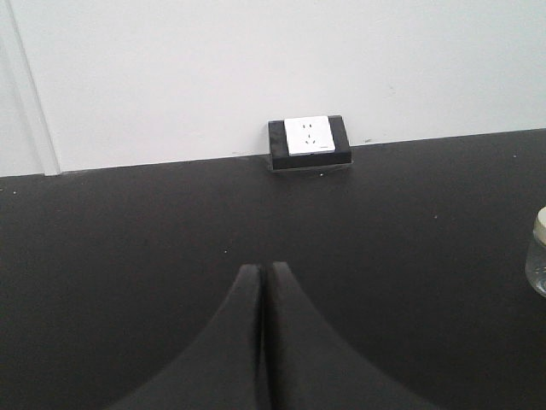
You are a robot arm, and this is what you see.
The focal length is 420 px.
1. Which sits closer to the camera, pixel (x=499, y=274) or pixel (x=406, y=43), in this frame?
Pixel (x=499, y=274) sits closer.
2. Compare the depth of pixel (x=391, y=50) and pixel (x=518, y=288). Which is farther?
Pixel (x=391, y=50).
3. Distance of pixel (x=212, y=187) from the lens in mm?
I'd estimate 727 millimeters.
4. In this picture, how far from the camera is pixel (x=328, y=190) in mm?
685 millimeters from the camera.
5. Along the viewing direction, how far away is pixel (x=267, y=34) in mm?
The camera is 757 millimeters from pixel (x=267, y=34).
